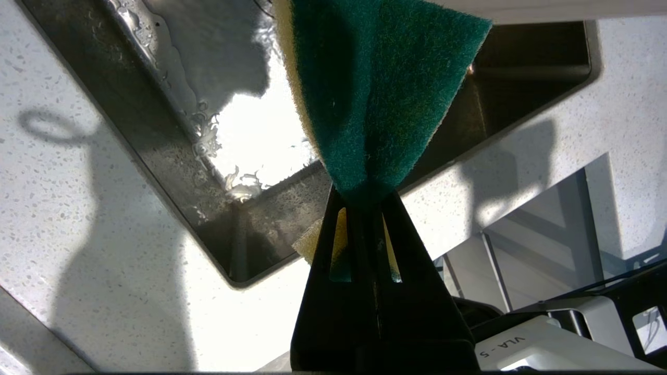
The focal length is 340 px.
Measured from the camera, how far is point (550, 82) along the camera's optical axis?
0.432m

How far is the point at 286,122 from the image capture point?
1.788ft

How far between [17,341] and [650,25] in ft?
2.529

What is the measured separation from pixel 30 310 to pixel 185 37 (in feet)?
1.234

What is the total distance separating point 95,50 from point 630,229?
2.565ft

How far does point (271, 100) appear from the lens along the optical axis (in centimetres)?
53.2

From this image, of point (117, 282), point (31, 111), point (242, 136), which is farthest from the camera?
point (242, 136)

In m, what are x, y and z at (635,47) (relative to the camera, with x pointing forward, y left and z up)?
(0.430, -0.389, 0.188)

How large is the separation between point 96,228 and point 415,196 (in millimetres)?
320

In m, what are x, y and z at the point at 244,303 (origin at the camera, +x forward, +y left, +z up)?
(0.366, 0.095, -0.119)

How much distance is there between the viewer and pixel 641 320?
18.55 inches

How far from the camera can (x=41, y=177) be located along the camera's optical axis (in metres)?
0.283

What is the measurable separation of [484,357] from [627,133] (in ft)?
1.158

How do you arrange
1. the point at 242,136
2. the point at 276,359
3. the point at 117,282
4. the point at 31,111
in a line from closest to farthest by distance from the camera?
the point at 31,111
the point at 117,282
the point at 276,359
the point at 242,136

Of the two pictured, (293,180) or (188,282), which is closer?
(188,282)

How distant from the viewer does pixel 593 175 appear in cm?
49.2

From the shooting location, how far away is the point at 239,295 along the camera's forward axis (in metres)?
0.362

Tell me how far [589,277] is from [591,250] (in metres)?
0.078

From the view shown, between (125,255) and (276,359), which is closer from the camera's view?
(125,255)

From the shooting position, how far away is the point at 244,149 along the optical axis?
53.6 centimetres

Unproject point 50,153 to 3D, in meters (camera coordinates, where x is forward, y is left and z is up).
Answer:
(0.280, 0.235, 0.033)

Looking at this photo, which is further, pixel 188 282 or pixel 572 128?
pixel 572 128

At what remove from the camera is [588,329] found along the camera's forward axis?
0.451 meters
